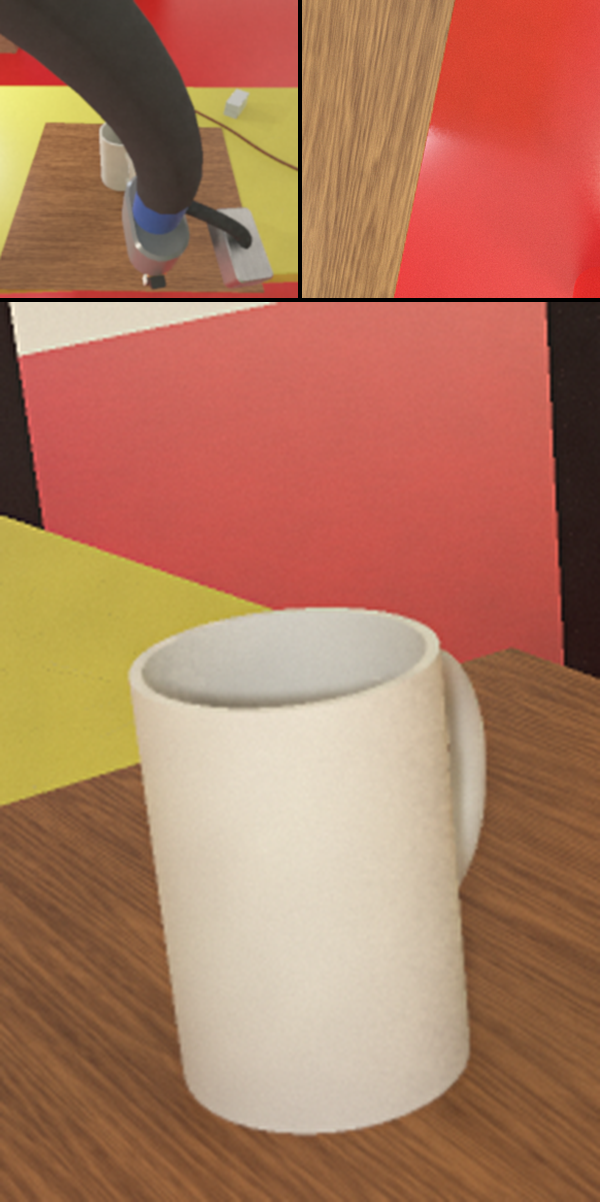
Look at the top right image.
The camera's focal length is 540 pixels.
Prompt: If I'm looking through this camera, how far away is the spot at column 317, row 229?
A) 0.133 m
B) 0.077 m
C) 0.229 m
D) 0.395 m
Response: C) 0.229 m

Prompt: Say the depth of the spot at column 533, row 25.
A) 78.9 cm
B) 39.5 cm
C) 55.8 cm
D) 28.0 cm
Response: A) 78.9 cm

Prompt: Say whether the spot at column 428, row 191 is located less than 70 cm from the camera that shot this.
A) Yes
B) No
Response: B) No

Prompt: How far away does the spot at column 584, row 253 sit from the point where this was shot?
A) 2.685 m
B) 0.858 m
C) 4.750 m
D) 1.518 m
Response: B) 0.858 m

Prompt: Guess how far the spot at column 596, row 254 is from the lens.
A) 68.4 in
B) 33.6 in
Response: B) 33.6 in

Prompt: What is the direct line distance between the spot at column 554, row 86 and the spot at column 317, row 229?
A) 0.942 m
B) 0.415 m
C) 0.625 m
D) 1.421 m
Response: C) 0.625 m

